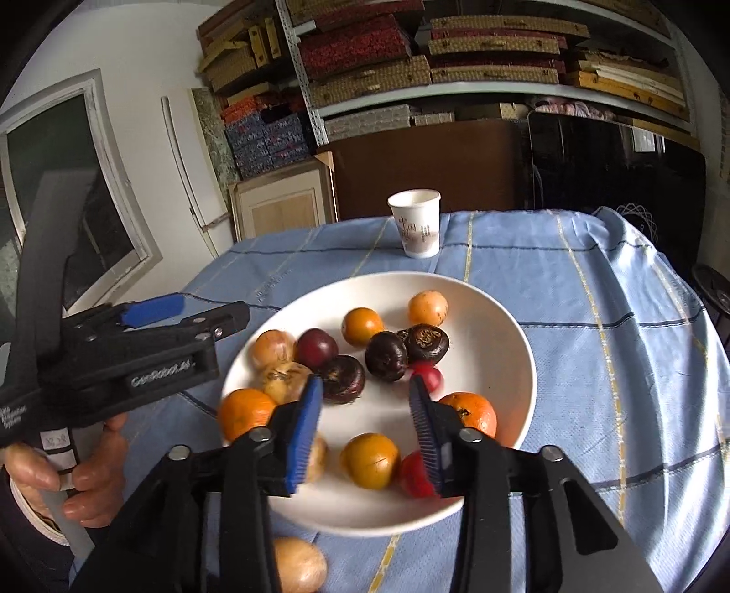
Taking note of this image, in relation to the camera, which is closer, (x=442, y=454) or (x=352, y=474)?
(x=442, y=454)

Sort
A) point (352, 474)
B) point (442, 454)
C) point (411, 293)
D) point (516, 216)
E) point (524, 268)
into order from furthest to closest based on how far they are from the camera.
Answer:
point (516, 216), point (524, 268), point (411, 293), point (352, 474), point (442, 454)

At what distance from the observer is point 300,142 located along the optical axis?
4.005 ft

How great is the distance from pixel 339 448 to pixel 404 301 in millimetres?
167

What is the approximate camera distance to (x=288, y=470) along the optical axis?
0.07 m

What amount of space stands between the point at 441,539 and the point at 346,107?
136.3 cm

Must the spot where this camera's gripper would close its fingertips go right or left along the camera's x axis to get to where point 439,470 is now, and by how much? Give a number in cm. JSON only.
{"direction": "right", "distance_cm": 2.0}

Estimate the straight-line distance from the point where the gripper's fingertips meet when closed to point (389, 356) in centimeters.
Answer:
8.4

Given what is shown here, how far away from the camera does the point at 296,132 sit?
1.19 metres

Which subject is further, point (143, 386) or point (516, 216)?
point (516, 216)

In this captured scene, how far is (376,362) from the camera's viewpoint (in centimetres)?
21.7

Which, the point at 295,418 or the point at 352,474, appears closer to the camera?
the point at 295,418

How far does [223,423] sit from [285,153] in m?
1.48

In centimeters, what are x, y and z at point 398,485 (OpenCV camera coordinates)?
(2.0, 11.1, 15.4)

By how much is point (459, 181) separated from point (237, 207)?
1163 mm

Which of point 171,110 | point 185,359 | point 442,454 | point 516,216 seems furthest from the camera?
point 171,110

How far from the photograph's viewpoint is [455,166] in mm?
1002

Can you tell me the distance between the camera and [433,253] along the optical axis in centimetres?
39.2

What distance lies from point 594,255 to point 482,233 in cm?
18.4

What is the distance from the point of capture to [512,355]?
0.647 ft

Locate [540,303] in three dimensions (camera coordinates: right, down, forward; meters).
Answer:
(0.190, -0.009, 0.267)

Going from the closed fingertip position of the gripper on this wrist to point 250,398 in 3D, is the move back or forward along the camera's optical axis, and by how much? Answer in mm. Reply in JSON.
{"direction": "forward", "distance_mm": 50}

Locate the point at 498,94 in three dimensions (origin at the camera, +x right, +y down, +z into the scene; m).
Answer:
(0.557, -0.919, 0.829)

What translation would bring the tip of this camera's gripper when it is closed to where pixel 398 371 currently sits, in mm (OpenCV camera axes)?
(23, 9, 82)

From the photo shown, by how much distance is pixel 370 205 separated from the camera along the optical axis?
1.21 meters

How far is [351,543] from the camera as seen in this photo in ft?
0.45

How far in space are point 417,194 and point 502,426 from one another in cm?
33.9
